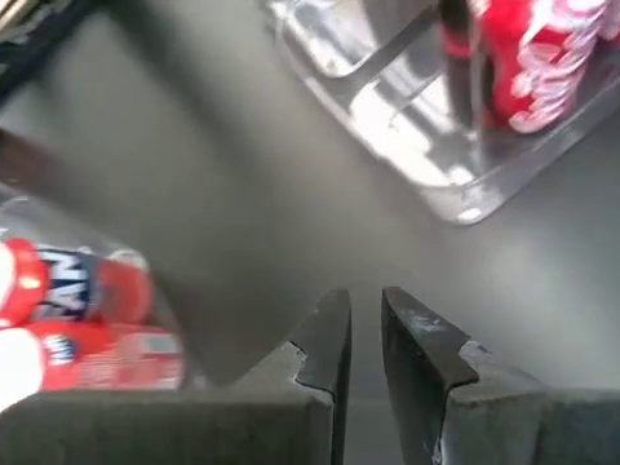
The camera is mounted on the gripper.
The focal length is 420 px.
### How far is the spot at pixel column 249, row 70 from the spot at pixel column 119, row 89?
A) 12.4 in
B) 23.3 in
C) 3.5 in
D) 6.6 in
D)

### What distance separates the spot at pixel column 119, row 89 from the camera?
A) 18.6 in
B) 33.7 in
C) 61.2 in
A)

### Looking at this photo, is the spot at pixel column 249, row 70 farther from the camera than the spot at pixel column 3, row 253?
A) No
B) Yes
B)

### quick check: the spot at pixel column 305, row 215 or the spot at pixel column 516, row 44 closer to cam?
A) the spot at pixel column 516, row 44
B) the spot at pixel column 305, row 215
A)

